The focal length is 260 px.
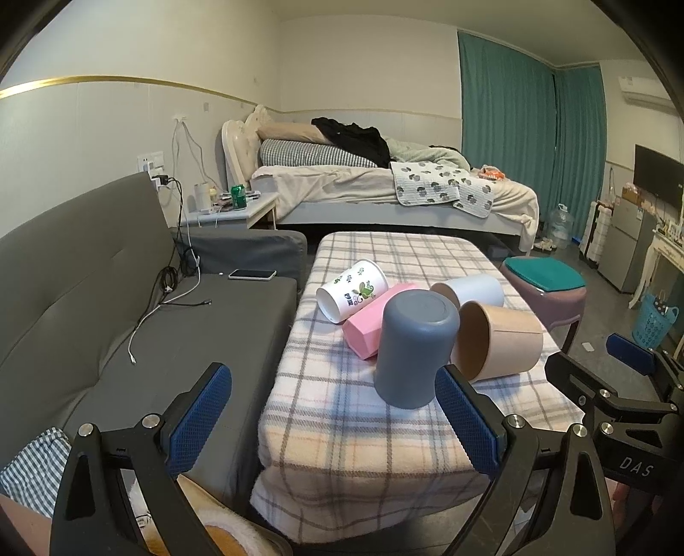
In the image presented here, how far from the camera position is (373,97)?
232.2 cm

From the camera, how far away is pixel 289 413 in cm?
23.6

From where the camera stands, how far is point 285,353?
310mm

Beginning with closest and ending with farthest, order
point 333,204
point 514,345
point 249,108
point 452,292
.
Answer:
point 514,345 < point 452,292 < point 333,204 < point 249,108

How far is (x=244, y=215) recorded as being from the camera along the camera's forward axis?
105.8 cm

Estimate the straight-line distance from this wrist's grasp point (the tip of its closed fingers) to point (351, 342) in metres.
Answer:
0.174

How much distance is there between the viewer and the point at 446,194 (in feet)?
4.628

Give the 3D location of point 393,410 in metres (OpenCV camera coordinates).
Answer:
(0.060, 0.115, 0.236)

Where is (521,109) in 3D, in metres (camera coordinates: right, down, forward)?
(2.428, -2.355, 2.060)

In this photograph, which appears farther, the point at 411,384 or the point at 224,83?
the point at 224,83

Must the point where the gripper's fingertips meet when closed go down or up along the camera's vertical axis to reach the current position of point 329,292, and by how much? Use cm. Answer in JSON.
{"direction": "up", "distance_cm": 3.6}

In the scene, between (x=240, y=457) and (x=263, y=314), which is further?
(x=263, y=314)

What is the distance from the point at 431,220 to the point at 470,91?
227.3 centimetres

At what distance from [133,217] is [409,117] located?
2896 millimetres

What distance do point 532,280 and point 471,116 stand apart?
294.5cm

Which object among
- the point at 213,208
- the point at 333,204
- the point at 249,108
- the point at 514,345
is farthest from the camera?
the point at 249,108

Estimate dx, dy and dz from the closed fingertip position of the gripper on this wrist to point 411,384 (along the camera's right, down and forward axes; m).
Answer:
(0.071, 0.047, 0.088)

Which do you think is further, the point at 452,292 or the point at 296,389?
the point at 452,292

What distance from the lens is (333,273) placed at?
0.483 meters

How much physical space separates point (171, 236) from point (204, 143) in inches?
28.64

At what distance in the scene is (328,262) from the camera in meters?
0.524

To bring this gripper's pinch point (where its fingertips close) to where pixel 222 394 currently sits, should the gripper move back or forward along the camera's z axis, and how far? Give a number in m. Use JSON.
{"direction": "back", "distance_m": 0.033}

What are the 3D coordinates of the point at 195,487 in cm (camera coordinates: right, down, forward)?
(-22.1, 31.4, 29.6)

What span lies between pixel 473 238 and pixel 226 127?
1918 mm

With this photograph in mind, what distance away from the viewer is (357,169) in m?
1.486

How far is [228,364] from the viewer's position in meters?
0.556

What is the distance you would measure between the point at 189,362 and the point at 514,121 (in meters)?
3.895
